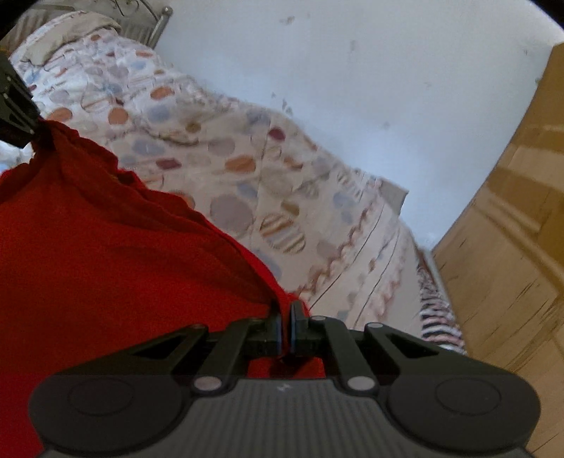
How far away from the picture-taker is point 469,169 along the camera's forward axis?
1104 millimetres

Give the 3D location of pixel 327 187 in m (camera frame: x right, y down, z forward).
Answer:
(0.095, -0.130, 0.574)

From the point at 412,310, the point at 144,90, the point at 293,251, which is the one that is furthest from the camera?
the point at 144,90

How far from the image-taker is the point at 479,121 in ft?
3.232

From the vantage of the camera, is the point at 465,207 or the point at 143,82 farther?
the point at 465,207

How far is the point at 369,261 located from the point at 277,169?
0.846 feet

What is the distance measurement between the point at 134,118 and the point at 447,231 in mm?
1482

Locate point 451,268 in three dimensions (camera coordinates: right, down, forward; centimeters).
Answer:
(76.6, 10.6, 103.2)

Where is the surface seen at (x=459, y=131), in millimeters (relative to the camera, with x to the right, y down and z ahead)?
(913, -597, 1053)

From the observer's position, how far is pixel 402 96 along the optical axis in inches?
42.99

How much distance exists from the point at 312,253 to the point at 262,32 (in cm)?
145.6

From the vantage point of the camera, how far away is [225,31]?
1.187 meters

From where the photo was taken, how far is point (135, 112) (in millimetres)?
468

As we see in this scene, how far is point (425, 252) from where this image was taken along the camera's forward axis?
128.5 centimetres

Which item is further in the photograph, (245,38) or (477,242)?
(245,38)

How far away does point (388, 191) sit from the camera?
41.91 inches

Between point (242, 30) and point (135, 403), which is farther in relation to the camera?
point (242, 30)

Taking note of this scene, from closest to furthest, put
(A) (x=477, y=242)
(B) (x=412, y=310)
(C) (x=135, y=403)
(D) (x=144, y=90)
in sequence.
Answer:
(C) (x=135, y=403) < (B) (x=412, y=310) < (D) (x=144, y=90) < (A) (x=477, y=242)

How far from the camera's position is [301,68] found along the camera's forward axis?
1186mm

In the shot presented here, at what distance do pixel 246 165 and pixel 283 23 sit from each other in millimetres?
1267

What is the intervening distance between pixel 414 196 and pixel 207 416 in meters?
1.445

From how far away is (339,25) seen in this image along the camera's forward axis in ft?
3.350

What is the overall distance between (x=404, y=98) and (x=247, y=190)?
3.777ft
